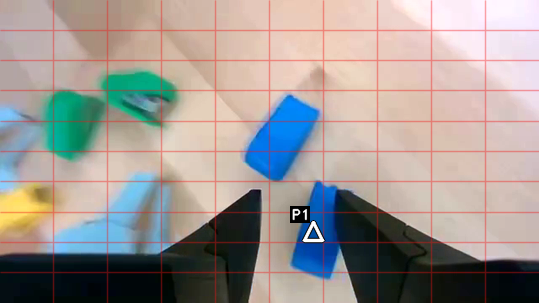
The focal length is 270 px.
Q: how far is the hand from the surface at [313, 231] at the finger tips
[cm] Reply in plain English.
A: About 1.4 cm.
